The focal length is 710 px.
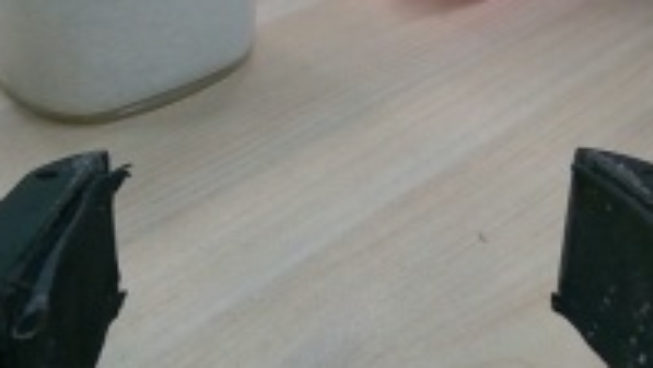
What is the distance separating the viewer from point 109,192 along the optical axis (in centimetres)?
9.3

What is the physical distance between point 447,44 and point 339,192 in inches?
3.18

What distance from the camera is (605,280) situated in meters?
0.089

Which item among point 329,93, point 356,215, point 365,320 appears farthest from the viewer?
point 329,93

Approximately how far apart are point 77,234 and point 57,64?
99mm

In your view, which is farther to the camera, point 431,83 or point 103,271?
point 431,83

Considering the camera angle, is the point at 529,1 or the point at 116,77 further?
the point at 529,1

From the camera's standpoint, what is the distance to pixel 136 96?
179mm

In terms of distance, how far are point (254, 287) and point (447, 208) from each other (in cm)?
5.2

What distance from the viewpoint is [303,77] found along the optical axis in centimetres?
20.6

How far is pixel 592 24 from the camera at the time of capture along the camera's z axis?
248mm

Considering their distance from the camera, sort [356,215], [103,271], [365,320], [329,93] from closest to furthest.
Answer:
1. [103,271]
2. [365,320]
3. [356,215]
4. [329,93]

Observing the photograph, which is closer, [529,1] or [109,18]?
[109,18]

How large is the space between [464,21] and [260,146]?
9.7 cm

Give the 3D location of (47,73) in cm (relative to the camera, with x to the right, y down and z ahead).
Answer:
(-6.8, -2.7, 16.8)

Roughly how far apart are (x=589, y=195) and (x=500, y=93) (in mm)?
122

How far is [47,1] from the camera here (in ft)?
0.510

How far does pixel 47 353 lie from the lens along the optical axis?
7.2 centimetres

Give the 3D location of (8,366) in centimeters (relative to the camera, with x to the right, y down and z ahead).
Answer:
(-3.0, 1.7, 6.5)

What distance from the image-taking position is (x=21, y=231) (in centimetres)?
7.4

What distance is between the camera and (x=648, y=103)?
0.704 ft

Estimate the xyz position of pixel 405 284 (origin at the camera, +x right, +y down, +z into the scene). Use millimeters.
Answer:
(16, 21, 153)

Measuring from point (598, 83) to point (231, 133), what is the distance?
0.376ft
